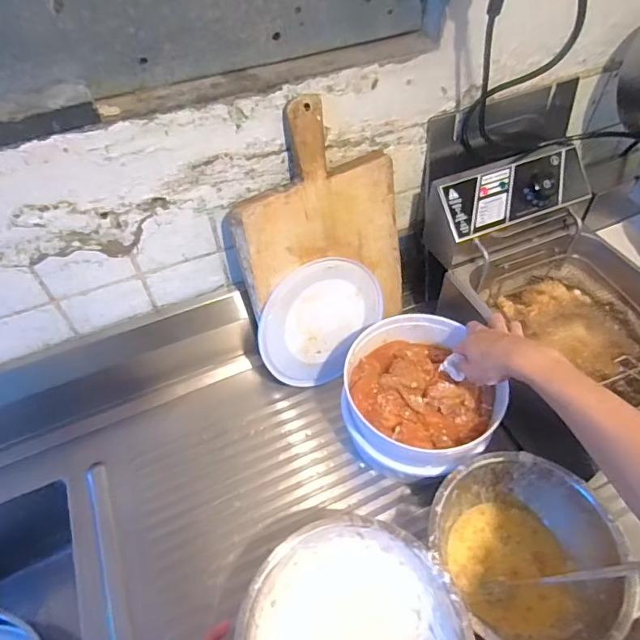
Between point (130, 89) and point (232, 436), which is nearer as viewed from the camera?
point (130, 89)

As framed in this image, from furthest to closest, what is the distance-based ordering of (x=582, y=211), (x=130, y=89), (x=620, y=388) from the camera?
(x=582, y=211)
(x=620, y=388)
(x=130, y=89)

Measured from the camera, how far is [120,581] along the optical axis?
1.890 ft

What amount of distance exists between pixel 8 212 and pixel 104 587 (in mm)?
467

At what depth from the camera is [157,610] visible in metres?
0.57

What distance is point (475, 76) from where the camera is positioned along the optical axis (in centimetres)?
64.4

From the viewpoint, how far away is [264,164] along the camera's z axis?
1.950 feet

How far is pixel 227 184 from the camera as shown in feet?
1.94

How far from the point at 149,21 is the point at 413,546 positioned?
622mm

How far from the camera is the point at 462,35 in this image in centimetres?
59.2

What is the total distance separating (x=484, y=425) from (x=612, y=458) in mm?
221

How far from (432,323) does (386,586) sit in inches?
13.74

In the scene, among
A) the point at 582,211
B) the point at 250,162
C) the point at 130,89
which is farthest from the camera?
the point at 582,211

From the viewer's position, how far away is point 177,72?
1.725 ft

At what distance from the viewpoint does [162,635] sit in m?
0.56

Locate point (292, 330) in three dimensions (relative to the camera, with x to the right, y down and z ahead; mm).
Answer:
(-41, 16, 686)

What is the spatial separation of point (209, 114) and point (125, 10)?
4.69 inches

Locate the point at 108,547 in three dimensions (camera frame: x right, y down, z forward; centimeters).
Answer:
(-28.2, 30.3, 62.2)

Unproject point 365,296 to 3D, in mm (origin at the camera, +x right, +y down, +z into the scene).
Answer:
(71, -37, 726)

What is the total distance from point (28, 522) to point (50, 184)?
53.6 cm

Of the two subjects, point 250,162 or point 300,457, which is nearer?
point 250,162

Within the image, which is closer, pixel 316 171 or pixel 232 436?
pixel 316 171

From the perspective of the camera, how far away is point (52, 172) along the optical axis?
0.49 m
